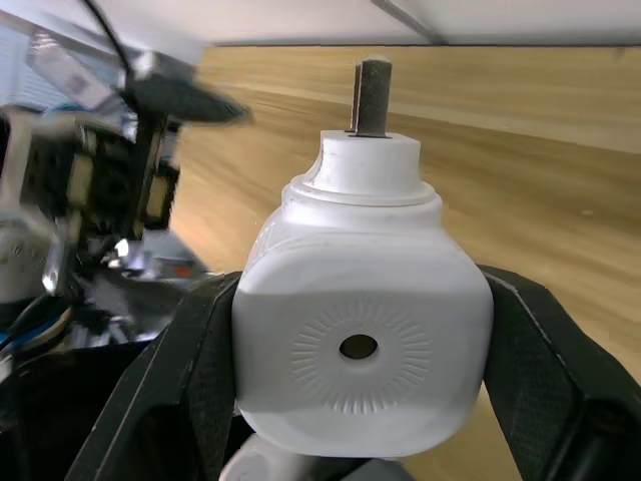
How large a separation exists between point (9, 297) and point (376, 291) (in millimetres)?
333

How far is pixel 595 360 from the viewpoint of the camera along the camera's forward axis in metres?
0.061

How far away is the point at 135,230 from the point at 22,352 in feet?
0.660

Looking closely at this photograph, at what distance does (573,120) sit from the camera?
8.69 inches

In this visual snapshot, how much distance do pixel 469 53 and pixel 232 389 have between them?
0.279 meters

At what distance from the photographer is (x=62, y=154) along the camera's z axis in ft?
0.545

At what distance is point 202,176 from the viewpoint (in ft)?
1.842

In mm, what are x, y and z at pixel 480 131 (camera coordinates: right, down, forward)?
(107, -74, 262)

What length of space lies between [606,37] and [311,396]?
26.3cm

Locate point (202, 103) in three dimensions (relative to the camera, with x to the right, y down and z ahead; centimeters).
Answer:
(-4.9, -5.7, 16.0)

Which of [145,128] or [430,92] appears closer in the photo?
[145,128]

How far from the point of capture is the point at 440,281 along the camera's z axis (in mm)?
75

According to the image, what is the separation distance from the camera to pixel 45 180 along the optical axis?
165mm

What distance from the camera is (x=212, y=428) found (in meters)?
0.069

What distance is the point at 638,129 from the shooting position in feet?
0.650

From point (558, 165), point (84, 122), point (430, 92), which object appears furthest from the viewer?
point (430, 92)

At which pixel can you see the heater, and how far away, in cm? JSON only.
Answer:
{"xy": [361, 342], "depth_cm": 8.3}

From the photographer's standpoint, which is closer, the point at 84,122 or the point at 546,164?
the point at 84,122
